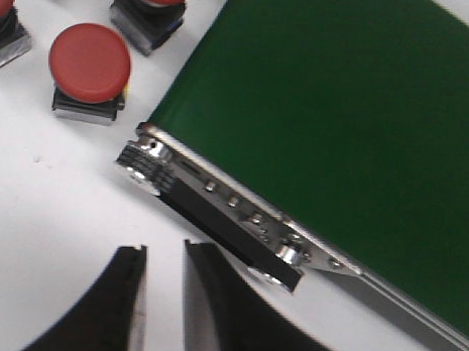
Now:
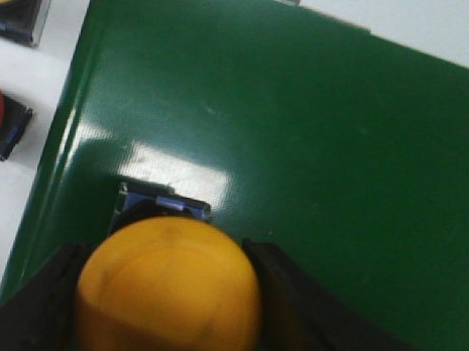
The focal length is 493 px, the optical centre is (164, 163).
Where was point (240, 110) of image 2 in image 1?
[361, 40]
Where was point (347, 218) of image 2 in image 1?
[420, 143]
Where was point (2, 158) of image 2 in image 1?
[156, 43]
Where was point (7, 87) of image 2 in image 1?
hidden
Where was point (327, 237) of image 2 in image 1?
[402, 152]
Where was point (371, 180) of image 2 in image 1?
[442, 122]
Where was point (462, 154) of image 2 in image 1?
out of view
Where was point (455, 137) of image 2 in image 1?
out of view
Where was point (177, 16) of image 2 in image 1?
out of view
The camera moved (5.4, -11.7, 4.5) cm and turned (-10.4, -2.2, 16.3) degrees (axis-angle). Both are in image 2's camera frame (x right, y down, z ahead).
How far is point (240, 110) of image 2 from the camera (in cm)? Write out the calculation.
In image 1: (361, 40)
Lens distortion: small
Without the rotation = (361, 40) rotated by (10.4, 2.2, -16.3) degrees = (339, -122)
Shift in y = -122 − 110 = -232 px
Pixels from centre = -122 − 163 = -285 px
Depth = (focal length × move down − pixels from centre × move ahead) / shift = (493 × (-11.7) − (-285) × 4.5) / (-232) = (-5768.1 − (-1282.5)) / (-232) = -4485.6 / (-232) = 19.3 cm
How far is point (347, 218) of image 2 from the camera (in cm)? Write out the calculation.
In image 1: (420, 143)
Lens distortion: small
Without the rotation = (420, 143) rotated by (10.4, 2.2, -16.3) degrees = (425, -28)
Shift in y = -28 − 218 = -246 px
Pixels from centre = -28 − 163 = -191 px
Depth = (focal length × move down − pixels from centre × move ahead) / shift = (493 × (-11.7) − (-191) × 4.5) / (-246) = (-5768.1 − (-859.5)) / (-246) = -4908.6 / (-246) = 20.0 cm
